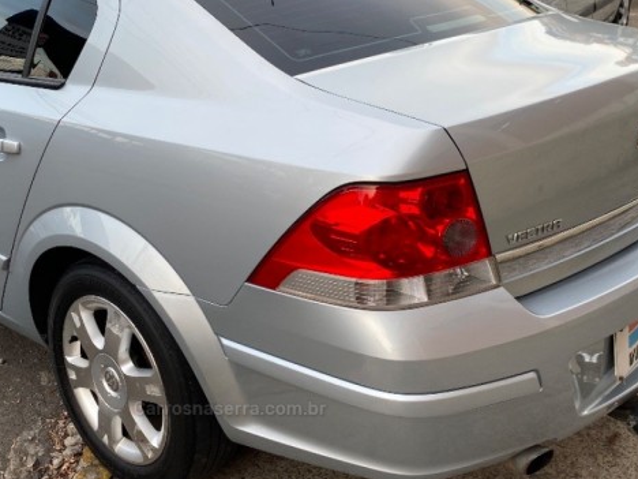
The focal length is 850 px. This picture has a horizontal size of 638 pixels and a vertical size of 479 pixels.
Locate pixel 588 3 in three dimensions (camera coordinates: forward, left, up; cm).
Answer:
(696, -215, 190)

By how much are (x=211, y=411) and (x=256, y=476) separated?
0.52 m

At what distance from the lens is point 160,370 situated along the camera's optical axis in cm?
231

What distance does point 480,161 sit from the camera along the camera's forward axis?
1.95m

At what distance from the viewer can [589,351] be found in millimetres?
2220

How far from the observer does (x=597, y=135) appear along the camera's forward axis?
2.21m

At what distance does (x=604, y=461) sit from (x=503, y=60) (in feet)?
4.35

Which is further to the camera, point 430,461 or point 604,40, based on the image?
point 604,40

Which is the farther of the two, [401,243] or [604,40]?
[604,40]

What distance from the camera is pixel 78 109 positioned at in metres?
2.38

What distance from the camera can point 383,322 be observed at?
6.32 feet

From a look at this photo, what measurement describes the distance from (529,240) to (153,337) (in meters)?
1.00

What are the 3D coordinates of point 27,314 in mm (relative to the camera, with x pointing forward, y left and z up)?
(2751, 964, -251)

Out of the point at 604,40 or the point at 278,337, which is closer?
the point at 278,337

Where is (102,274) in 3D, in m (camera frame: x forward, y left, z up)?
(2.36, 0.61, -0.10)

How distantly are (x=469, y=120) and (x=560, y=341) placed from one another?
0.58 metres

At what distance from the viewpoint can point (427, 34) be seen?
2548mm

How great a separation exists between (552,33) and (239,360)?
1461 millimetres

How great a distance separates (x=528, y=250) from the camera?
6.91 ft

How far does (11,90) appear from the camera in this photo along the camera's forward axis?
260 cm

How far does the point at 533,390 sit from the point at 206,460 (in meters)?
0.93
